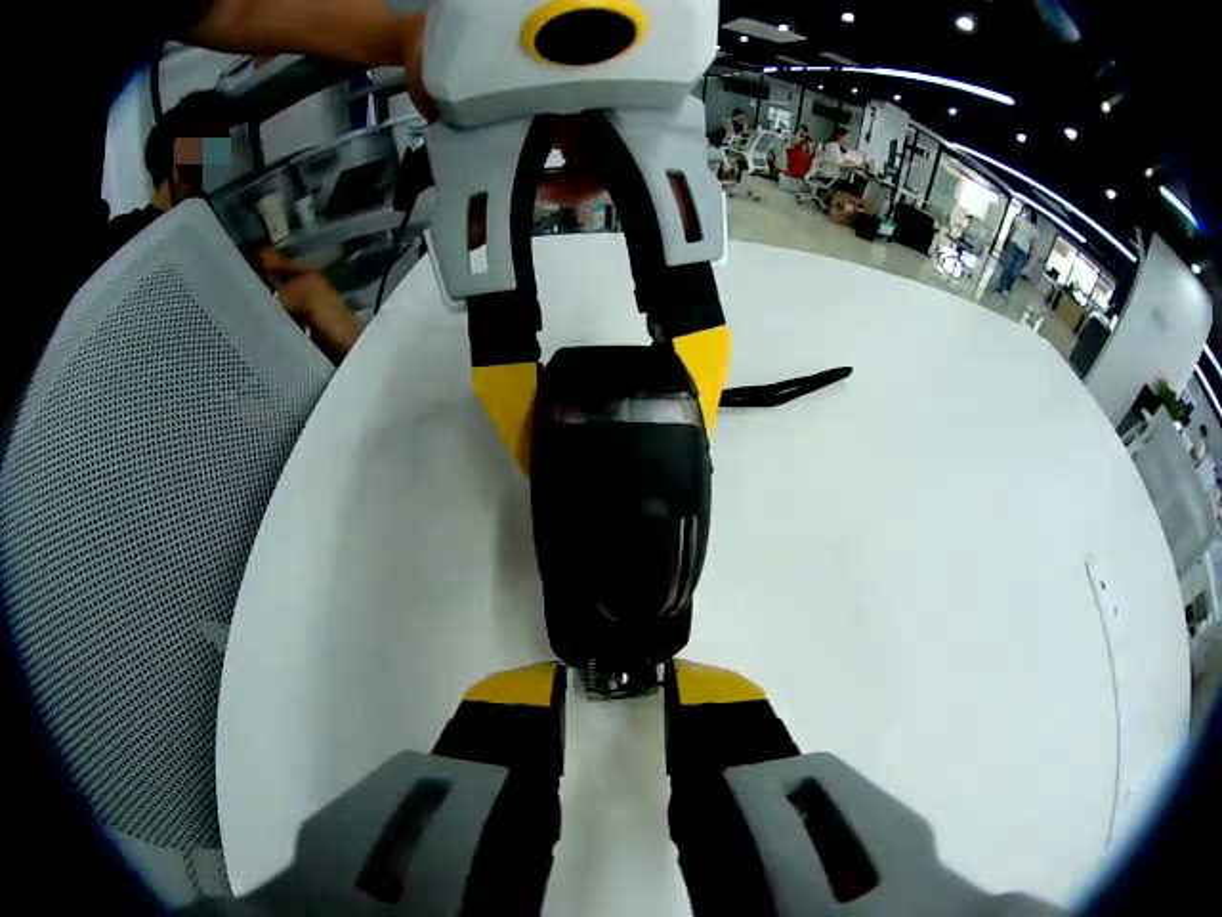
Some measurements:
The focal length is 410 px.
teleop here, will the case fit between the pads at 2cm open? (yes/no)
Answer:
no
